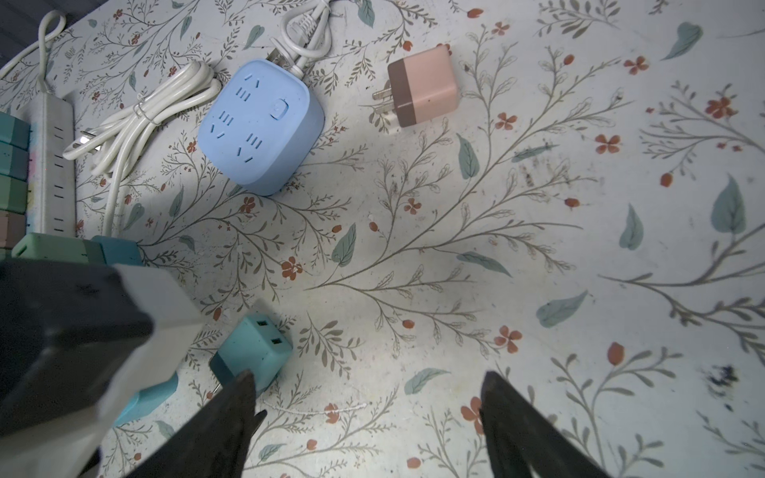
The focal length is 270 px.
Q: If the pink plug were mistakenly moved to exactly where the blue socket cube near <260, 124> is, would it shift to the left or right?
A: Left
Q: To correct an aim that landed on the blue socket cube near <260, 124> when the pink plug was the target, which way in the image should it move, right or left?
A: Right
